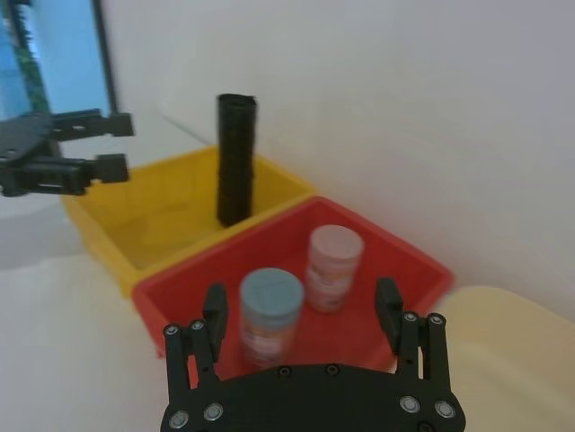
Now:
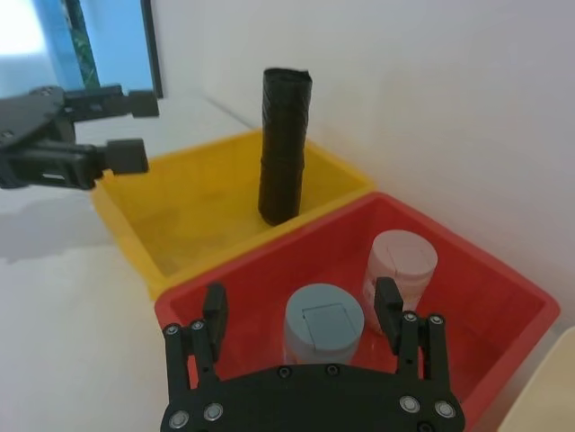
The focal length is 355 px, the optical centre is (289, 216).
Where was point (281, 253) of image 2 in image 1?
[237, 248]
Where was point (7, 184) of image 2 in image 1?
[11, 192]
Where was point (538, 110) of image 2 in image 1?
[432, 127]
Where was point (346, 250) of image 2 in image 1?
[293, 246]
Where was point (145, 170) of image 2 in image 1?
[126, 179]
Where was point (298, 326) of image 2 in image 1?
[252, 299]
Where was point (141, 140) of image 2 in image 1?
[122, 155]
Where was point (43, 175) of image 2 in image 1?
[39, 184]
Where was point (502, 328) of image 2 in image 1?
[417, 298]
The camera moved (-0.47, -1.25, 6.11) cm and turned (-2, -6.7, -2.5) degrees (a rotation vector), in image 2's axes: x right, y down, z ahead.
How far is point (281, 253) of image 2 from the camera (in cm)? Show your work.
In image 1: (237, 248)
Lens distortion: small
Without the rotation = (237, 248) rotated by (2, 6.7, 2.5) degrees = (278, 234)
Parallax in y = 234 − 253 = -19 px
Pixels from centre = 234 − 216 = 18 px
Depth = (focal length × move down − pixels from centre × move ahead) / parallax = (355 × (-1.25) − 18 × 6.11) / (-19) = (-443.75 − 109.98) / (-19) = -553.73 / (-19) = 29.1 cm
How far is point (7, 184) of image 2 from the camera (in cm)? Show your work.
In image 1: (11, 192)
Lens distortion: small
Without the rotation = (11, 192) rotated by (2, 6.7, 2.5) degrees = (73, 172)
Parallax in x = 73 − 7 = 66 px
Pixels from centre = 73 − 289 = -216 px
Depth = (focal length × move right − pixels from centre × move ahead) / parallax = (355 × (-0.47) − (-216) × 6.11) / 66 = (-166.85 − (-1319.76)) / 66 = 1152.91 / 66 = 17.5 cm
